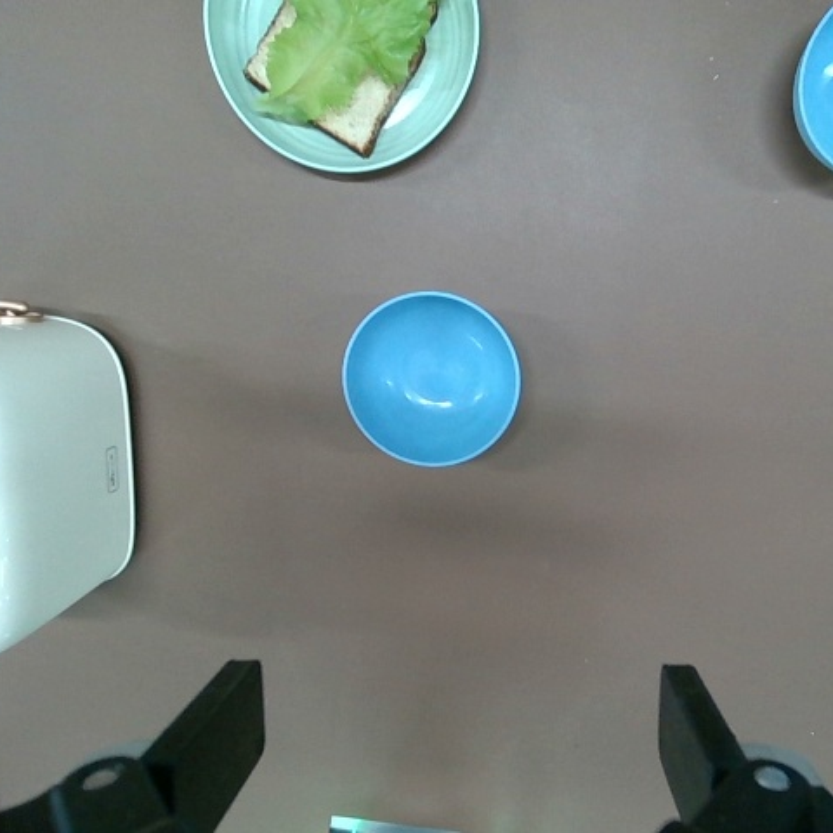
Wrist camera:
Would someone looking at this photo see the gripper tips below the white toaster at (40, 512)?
yes

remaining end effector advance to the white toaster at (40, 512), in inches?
approx. 11.6 in

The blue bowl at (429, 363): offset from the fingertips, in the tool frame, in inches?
left 2.1 in; up 3.0 in; forward 15.8 in

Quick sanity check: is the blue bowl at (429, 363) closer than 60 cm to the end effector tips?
yes

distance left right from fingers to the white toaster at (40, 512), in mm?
left 313 mm

